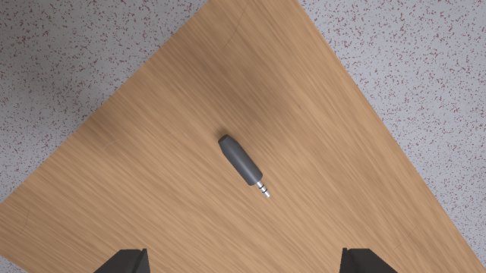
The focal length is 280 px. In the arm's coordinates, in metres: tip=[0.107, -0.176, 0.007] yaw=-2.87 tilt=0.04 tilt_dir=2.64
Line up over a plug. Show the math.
Plug: pixel (242, 162)
Spot straight below the gripper: (240, 174)
Error right in the picture ≈ 0.000 m
Error up in the picture ≈ 0.008 m
Picture right, in the arm's axes = (cos(yaw), sin(yaw)) = (cos(-2.87), sin(-2.87)) = (-0.963, -0.268)
Picture up, in the arm's axes = (-sin(yaw), cos(yaw)) = (0.268, -0.963)
Move = error right * picture right + error up * picture up = 0.000 * (-0.963, -0.268) + 0.008 * (0.268, -0.963) = (0.002, -0.008) m
Target = tip + move = (0.107, -0.176) + (0.002, -0.008) = (0.109, -0.184) m
Distance to move = sqrt(0.002^2 + (-0.008)^2) = 0.008 m
Already lined up (within 0.02 m)? 0.008 < 0.02, so yes
